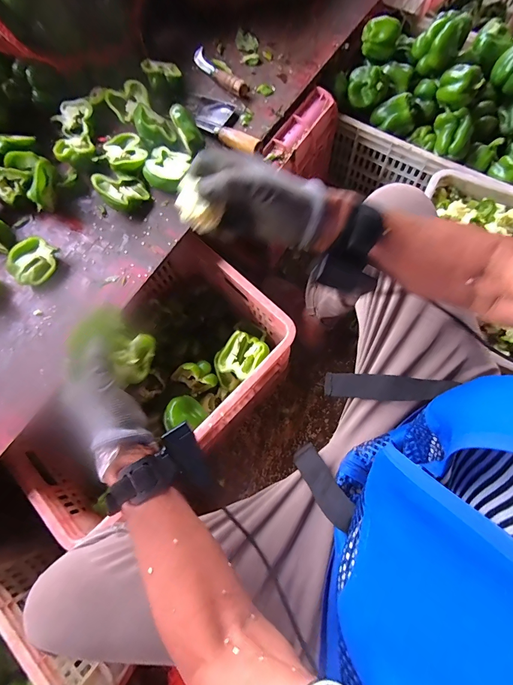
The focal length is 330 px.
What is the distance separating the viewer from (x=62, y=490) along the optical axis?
1.955 ft

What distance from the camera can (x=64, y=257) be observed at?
0.601 meters

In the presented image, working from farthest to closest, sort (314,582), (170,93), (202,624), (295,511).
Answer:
(170,93)
(295,511)
(314,582)
(202,624)

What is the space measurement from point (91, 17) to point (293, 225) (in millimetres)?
674

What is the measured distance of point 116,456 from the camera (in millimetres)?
320

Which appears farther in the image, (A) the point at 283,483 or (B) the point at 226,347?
(B) the point at 226,347

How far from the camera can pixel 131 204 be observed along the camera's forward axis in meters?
0.614

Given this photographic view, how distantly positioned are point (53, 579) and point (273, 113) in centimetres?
79.6

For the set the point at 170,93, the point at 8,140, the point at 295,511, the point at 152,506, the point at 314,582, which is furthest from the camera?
the point at 170,93

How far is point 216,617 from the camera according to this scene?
271 mm

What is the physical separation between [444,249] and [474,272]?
36 mm

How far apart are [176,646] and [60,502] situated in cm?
40.7

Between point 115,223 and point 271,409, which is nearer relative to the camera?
point 115,223

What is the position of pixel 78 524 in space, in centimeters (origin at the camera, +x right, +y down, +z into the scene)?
(-29.8, 30.4, 55.6)

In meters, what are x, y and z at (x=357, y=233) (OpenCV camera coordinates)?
(0.099, -0.108, 0.328)

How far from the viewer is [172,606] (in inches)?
10.71

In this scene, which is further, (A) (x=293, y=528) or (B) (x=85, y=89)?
(B) (x=85, y=89)

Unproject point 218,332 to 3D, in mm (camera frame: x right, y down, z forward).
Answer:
(-87, -23, 759)

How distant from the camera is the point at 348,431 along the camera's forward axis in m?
0.426

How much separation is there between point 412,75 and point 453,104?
4.85 inches

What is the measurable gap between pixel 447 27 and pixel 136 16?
59.1 cm

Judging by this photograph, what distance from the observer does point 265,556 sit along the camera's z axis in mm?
363

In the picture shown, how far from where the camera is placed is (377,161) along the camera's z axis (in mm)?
784
